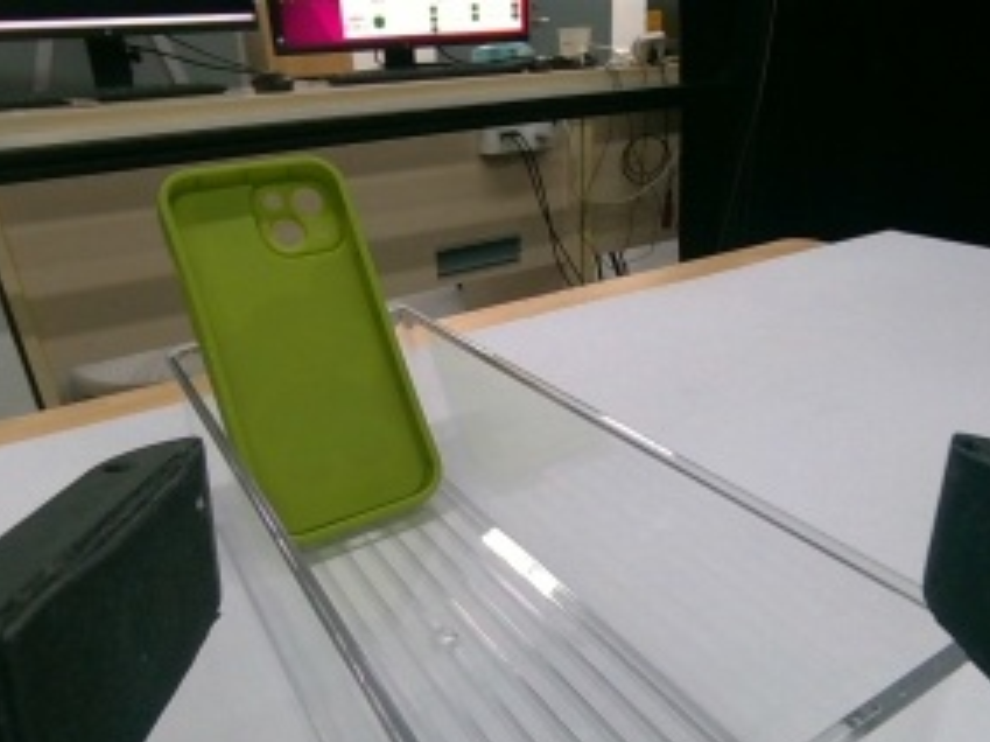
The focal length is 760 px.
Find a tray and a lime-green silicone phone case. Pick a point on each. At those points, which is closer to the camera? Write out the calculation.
Tray: pixel (648, 670), depth ≈ 22.8 cm
Lime-green silicone phone case: pixel (309, 376), depth ≈ 30.3 cm
Comparison: 22.8 < 30.3
Closer to the camera: tray
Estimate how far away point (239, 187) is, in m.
0.307
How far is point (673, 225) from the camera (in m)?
1.940
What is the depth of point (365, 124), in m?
1.140
